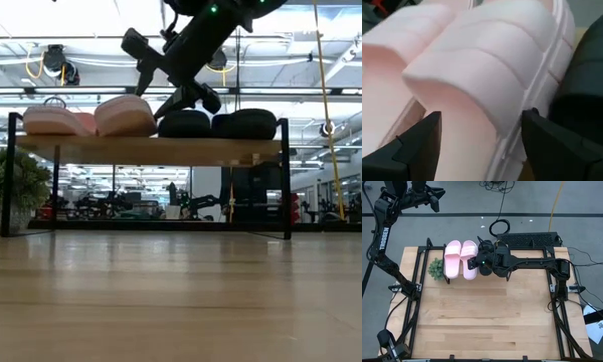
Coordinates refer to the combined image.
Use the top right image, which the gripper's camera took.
Where do I need to move, side to side and up and down, to be pointing at the sole at x=510, y=128?
Answer:
Right 1.8 cm; down 1.0 cm.
How far apart are the jaw tips and the pink slide at x=491, y=62?
Options: 1.9 cm | 3.2 cm
Answer:
3.2 cm
Along the approach direction, how far must the gripper still advance to reach the sole at x=510, y=128?
Answer:
0.6 cm.
